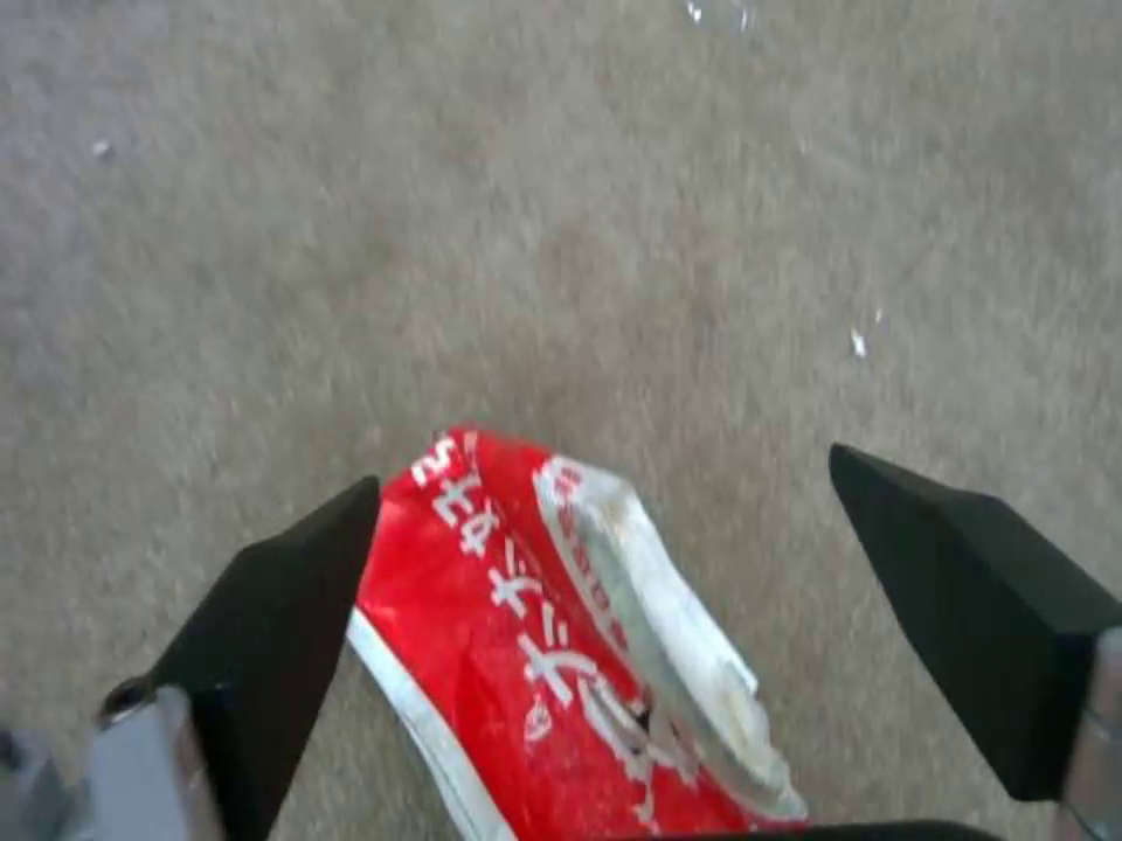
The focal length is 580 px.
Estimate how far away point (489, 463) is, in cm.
18.4
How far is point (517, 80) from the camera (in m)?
0.298
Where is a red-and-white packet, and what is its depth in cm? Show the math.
Pixel: (574, 702)
Edges: (419, 748), (690, 590)
Apparent size = sqrt((690 - 419)^2 + (748 - 590)^2) = 314 px
True size: about 8.9 cm
Distance = focal length * true size / apparent size = 580 * 8.9 / 314 = 16.4 cm
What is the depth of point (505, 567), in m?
0.184
